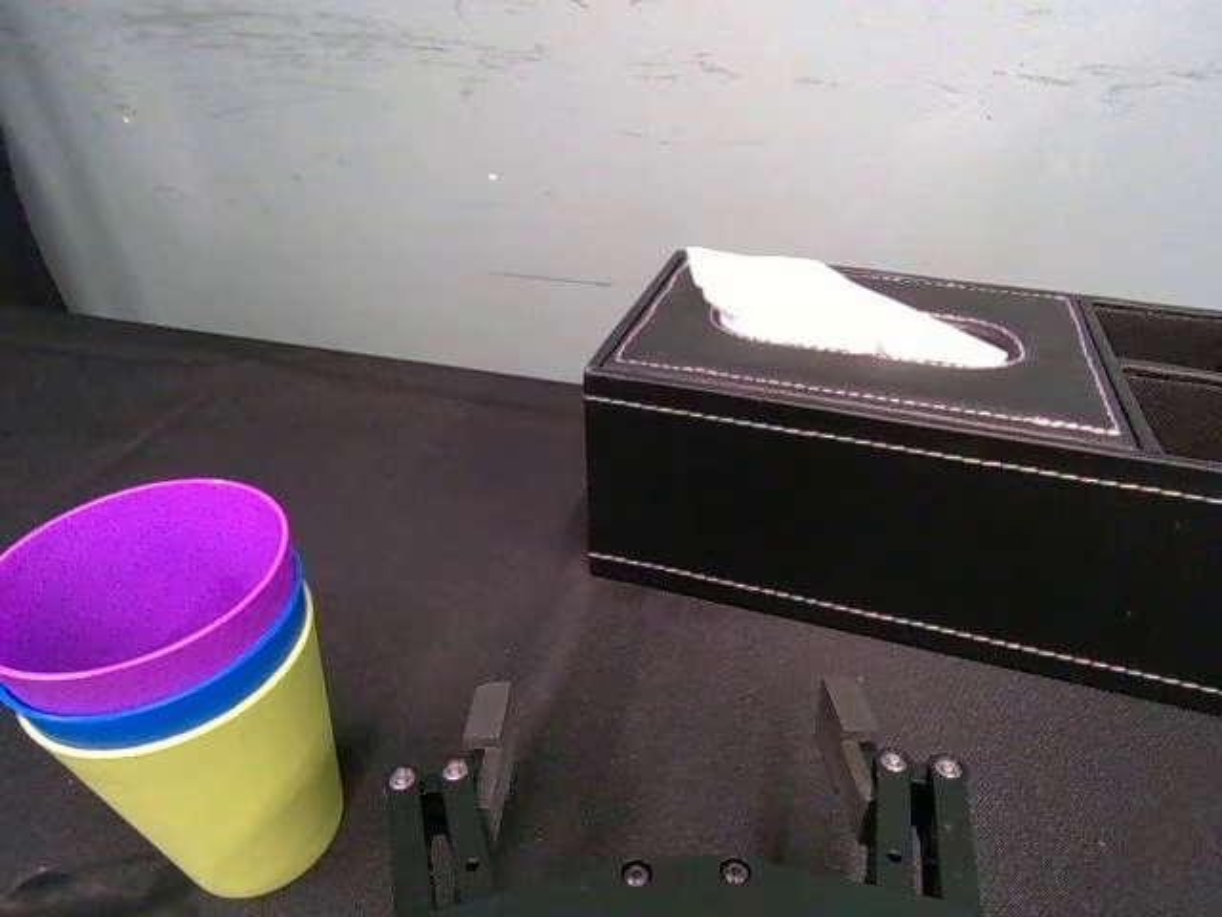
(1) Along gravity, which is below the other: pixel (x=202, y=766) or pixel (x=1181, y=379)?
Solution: pixel (x=202, y=766)
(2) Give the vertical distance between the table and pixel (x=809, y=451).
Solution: 7.9 centimetres
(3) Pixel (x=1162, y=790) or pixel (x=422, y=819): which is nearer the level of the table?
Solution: pixel (x=1162, y=790)
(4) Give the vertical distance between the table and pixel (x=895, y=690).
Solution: 0.0 centimetres
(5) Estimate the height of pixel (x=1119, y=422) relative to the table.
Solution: 9.5 centimetres
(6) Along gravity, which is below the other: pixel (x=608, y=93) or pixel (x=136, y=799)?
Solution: pixel (x=136, y=799)
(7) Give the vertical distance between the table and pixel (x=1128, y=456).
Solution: 9.5 centimetres
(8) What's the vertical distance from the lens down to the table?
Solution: 21.9 centimetres
